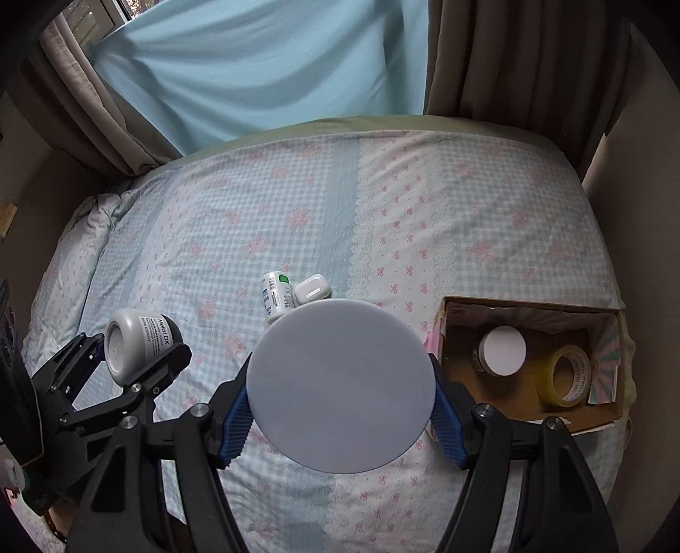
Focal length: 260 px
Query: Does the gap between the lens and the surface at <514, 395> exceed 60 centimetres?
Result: No
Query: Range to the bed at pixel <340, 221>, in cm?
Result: Its depth is about 49 centimetres.
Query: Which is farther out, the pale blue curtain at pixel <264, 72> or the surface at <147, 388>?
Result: That's the pale blue curtain at pixel <264, 72>.
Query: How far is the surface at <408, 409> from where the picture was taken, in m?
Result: I'd say 0.08 metres.
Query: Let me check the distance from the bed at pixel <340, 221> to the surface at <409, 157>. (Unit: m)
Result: Roughly 0.23 metres in a straight line.
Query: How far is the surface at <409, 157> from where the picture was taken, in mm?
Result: 510 millimetres, roughly.
